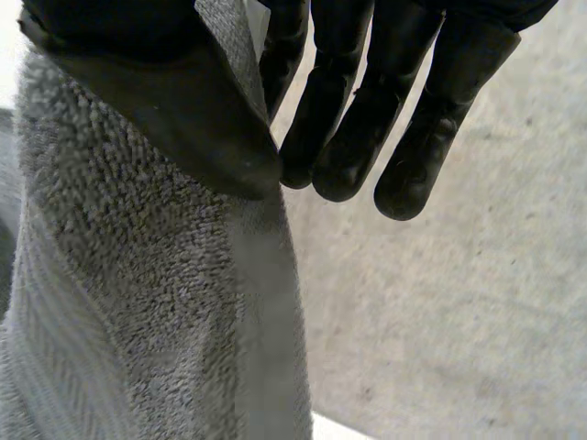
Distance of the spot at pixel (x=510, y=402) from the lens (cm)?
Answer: 56.8 centimeters
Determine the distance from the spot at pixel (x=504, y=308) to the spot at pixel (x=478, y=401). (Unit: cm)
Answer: 15.9 centimeters
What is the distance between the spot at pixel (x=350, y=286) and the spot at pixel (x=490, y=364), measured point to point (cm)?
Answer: 25.8 centimeters
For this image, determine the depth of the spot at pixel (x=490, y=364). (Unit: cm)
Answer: 58.3 centimeters
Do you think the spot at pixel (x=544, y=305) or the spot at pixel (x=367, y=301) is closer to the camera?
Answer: The spot at pixel (x=544, y=305)
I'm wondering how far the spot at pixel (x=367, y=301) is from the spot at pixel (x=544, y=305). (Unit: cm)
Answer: 27.7 centimeters
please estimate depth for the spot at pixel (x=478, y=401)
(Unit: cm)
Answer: 58.6 centimeters
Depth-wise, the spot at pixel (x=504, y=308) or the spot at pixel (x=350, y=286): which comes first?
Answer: The spot at pixel (x=504, y=308)
